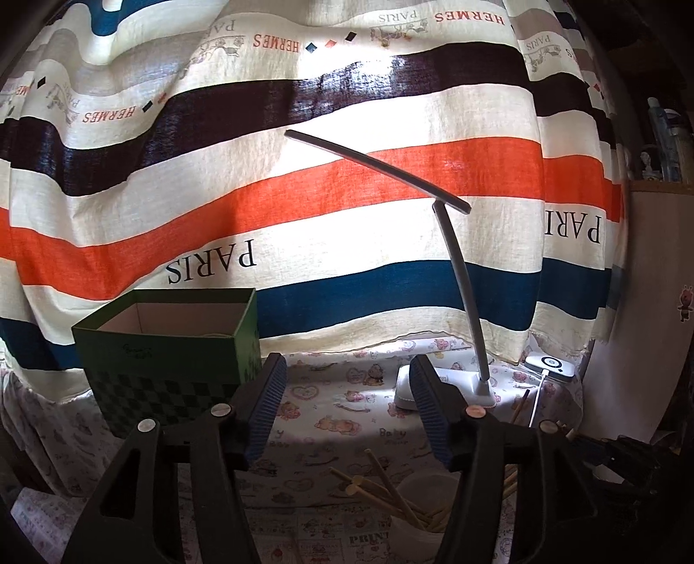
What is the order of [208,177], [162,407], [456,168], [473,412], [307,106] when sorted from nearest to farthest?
[473,412]
[162,407]
[208,177]
[456,168]
[307,106]

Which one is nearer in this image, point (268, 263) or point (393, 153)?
point (393, 153)

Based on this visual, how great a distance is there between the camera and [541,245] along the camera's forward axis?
230mm

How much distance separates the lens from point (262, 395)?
8.4cm

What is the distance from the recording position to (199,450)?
0.180ft

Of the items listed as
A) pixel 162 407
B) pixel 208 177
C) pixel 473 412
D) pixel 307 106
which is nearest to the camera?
pixel 473 412

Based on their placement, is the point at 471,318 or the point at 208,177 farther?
the point at 471,318

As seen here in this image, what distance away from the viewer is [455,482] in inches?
8.99

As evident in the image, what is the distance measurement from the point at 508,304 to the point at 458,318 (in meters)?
0.083

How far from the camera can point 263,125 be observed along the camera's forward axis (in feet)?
0.831

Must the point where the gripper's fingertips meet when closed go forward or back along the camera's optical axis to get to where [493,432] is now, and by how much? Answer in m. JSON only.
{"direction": "back", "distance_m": 0.069}

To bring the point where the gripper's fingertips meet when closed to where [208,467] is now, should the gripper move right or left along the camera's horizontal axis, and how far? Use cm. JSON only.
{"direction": "left", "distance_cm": 3.4}

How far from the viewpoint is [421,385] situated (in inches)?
3.85

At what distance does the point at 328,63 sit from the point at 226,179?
0.201 m

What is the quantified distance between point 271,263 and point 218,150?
15.3 cm

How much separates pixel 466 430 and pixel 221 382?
0.574 feet

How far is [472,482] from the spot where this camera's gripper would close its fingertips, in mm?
90

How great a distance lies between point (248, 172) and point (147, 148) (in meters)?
0.127

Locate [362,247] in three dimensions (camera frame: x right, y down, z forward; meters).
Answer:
(0.020, -0.051, 0.318)

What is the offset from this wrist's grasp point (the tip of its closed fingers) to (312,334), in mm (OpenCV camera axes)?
(-42, 23, 211)

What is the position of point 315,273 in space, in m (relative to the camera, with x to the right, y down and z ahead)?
(-0.037, -0.021, 0.327)

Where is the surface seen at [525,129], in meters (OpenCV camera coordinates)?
(0.188, -0.167, 0.192)

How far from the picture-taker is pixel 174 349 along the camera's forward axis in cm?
16.5

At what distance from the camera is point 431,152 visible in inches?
10.50

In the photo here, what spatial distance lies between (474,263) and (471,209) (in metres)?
0.062

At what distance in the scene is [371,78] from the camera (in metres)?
0.245
